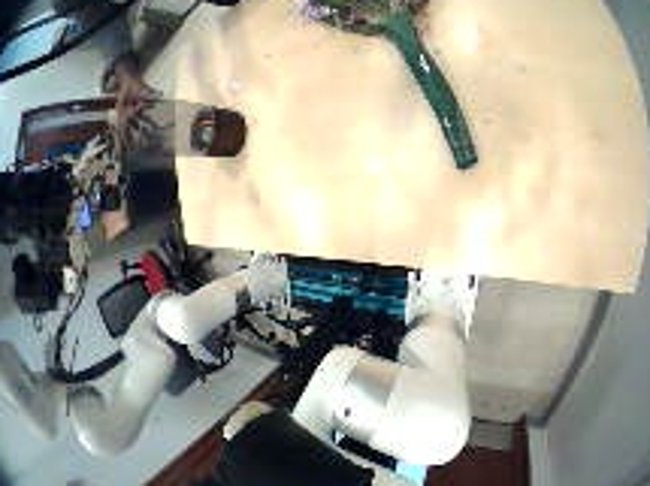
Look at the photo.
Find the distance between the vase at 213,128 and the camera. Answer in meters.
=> 0.44 meters.
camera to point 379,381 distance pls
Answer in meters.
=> 0.20 meters.
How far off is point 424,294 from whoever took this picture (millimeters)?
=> 411 millimeters.
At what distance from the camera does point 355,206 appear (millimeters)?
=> 424 millimeters.
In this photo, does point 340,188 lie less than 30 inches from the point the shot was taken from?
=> Yes.
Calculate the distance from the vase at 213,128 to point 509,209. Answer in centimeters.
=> 58 centimeters.
